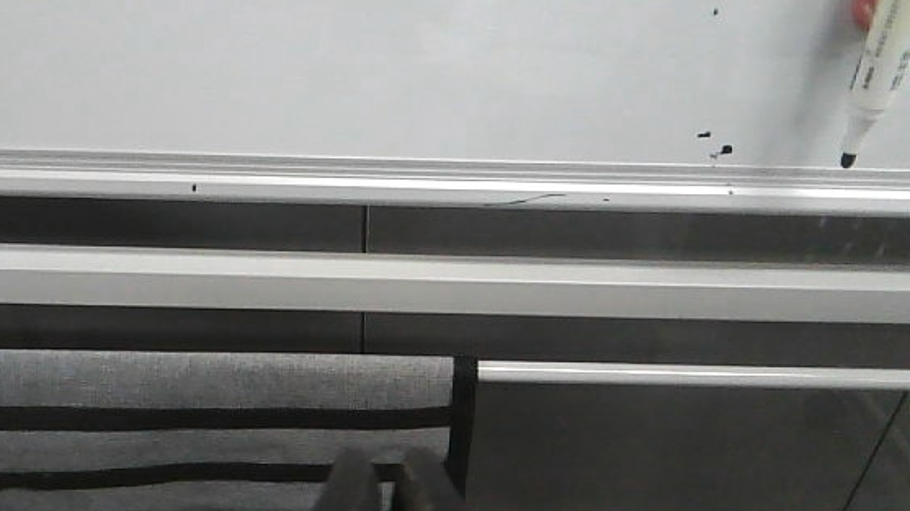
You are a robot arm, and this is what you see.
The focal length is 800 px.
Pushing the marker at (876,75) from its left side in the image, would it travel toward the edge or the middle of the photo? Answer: the edge
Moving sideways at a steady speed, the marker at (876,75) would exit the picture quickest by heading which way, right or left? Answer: right
